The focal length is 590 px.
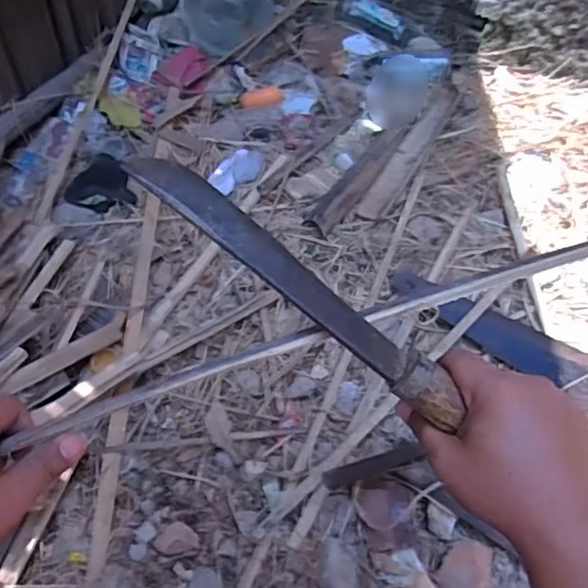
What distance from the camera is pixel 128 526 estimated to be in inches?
28.74

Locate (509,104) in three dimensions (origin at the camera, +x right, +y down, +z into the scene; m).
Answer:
(0.426, -0.373, 1.193)

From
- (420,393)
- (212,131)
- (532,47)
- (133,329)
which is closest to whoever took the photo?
(420,393)

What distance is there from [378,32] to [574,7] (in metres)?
0.382

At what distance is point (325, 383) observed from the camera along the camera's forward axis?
0.838 m

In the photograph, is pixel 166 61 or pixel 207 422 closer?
pixel 207 422

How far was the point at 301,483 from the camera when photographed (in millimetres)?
757

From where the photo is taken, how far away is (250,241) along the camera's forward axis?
373 millimetres

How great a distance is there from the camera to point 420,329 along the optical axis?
90.1 centimetres

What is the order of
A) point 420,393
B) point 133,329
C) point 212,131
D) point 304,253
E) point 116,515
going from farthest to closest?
point 212,131, point 304,253, point 133,329, point 116,515, point 420,393

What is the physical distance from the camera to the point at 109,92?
1123 mm

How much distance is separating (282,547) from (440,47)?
1074 mm

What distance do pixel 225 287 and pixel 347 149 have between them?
0.381 m

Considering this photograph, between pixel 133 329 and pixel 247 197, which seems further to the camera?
pixel 247 197

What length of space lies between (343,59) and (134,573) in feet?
3.425

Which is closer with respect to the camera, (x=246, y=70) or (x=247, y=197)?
(x=247, y=197)

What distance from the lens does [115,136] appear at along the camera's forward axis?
1.071 m

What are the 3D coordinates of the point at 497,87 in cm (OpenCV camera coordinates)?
(41.6, -42.1, 123.6)

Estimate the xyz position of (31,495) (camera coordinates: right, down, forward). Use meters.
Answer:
(-0.154, 0.118, 0.335)

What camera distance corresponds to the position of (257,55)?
1.238 metres

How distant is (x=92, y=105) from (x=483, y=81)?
780mm

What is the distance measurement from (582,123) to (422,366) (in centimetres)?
98.1

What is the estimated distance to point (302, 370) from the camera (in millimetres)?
854
